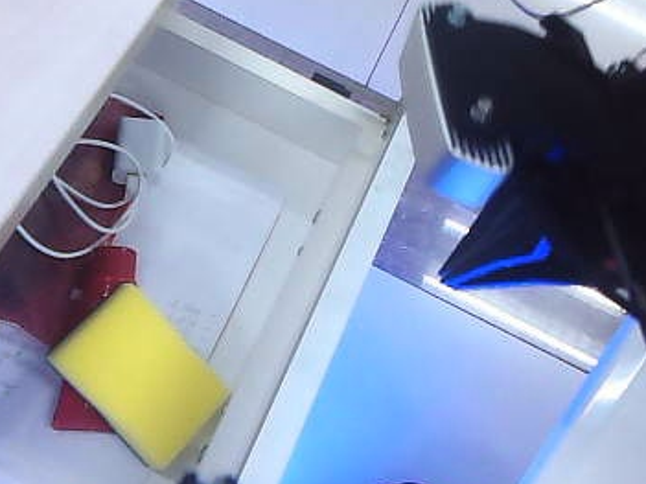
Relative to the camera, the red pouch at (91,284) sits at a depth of 58.6 cm.
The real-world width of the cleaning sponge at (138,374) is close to 6.9 cm.
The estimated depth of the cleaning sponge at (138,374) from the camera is 53.7 cm.
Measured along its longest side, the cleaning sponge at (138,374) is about 10.9 cm.
